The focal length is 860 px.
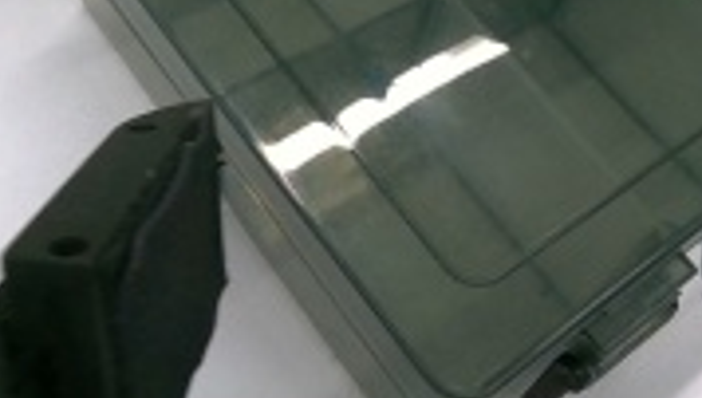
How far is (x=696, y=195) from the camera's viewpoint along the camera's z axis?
0.470 feet

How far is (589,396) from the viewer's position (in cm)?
17.2

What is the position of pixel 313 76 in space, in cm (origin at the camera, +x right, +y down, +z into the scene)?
(-0.6, -2.1, 14.8)

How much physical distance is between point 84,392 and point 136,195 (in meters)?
0.018

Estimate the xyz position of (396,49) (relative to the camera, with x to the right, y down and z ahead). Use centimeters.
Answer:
(0.8, -2.7, 15.3)

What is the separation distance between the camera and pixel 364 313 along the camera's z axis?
5.12 inches

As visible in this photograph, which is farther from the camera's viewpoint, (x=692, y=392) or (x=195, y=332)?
(x=692, y=392)

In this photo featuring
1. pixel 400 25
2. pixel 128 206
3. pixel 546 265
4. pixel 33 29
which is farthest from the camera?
pixel 33 29

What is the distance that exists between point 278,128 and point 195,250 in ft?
0.174

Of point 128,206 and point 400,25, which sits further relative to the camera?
point 400,25

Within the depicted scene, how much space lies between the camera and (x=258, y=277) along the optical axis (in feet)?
0.578

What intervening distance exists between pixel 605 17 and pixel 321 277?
102mm

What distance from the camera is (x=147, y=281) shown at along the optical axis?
0.079 meters

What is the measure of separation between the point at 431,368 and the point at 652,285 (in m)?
0.044

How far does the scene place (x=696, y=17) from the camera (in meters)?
0.175

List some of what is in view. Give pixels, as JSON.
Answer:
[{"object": "smoky plastic box", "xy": [506, 29]}]

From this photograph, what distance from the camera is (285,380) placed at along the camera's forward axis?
16.7cm

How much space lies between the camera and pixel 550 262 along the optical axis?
134 mm
